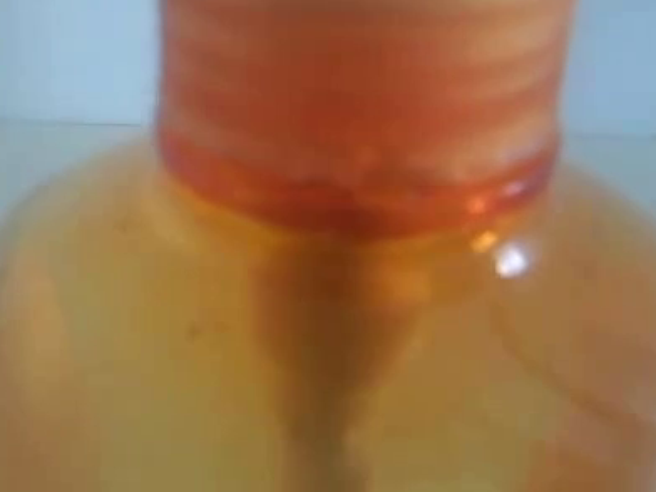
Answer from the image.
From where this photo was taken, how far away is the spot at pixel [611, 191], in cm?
About 51.9 centimetres from the camera.
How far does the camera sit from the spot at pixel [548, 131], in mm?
Around 554 millimetres.
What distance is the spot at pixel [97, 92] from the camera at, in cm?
Close to 54.5 centimetres.
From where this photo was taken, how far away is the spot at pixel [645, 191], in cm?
Approximately 52.3 centimetres.
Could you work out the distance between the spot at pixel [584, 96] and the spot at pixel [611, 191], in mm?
That's roughly 68 millimetres.
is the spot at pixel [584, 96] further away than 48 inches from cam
no
